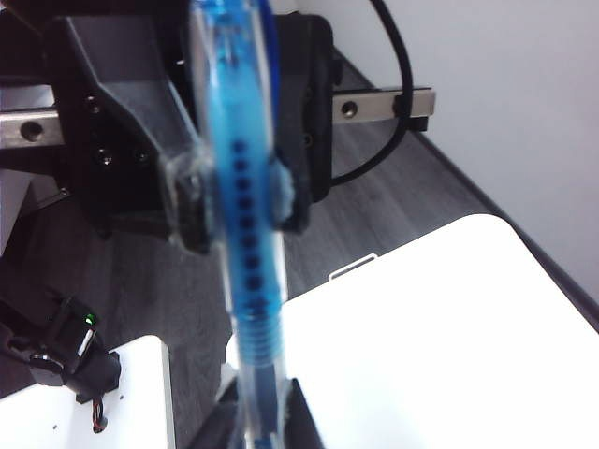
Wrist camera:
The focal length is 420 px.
| camera range to the spot at [28, 301] | 44 cm |
| camera range to the spot at [124, 77] | 11 cm |
| camera range to the spot at [391, 246] | 150 cm |
| camera range to the spot at [343, 233] | 162 cm |
| camera range to the spot at [160, 55] | 12 cm |
| camera range to the spot at [215, 280] | 165 cm |
